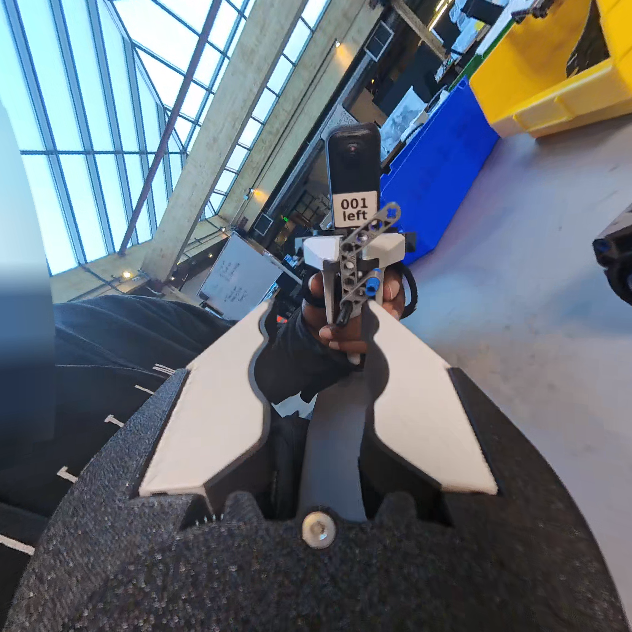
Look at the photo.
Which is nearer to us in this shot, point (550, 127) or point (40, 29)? Point (550, 127).
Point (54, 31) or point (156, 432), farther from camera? Point (54, 31).
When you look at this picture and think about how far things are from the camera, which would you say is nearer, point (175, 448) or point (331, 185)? Point (175, 448).
